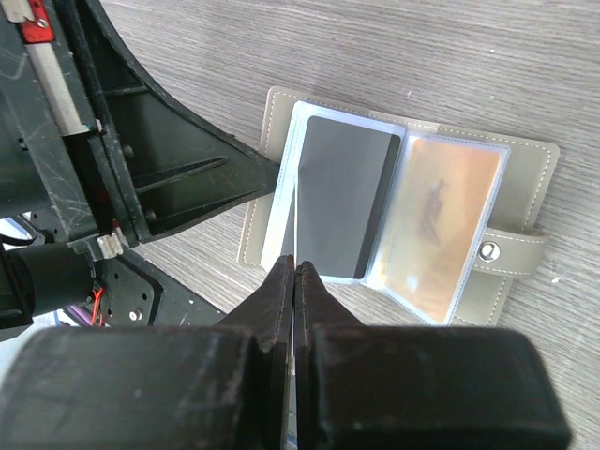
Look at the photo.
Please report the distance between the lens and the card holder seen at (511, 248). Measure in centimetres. 17.3 cm
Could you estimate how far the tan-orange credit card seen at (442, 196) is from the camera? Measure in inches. 7.1 in
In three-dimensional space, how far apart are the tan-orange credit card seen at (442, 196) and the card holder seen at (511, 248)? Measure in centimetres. 4.0 cm
